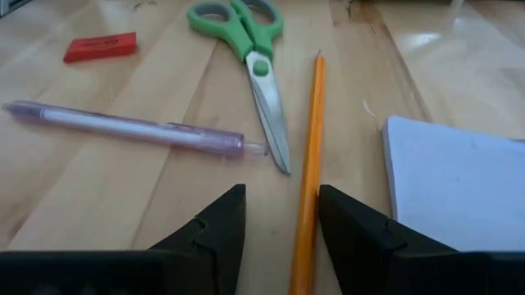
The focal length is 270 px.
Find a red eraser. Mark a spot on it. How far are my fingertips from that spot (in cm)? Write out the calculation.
Where the fingertips would meet: pixel (286, 195), depth ≈ 10.9 cm
Red eraser: pixel (101, 46), depth ≈ 19.1 cm
Forward = object depth - fingertip depth = 19.1 - 10.9 = 8.2 cm
Right of the fingertips ≈ -12.6 cm
Down from the fingertips ≈ -9.4 cm
Distance = √(forward² + right² + down²) = √(8.2² + (-12.6)² + (-9.4)²) = 17.7 cm
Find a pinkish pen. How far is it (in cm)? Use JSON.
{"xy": [124, 126], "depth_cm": 13.7}
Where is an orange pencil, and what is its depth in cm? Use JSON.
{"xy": [311, 139], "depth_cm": 13.4}
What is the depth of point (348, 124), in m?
0.145
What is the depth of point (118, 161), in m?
0.128
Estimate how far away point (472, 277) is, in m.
0.039
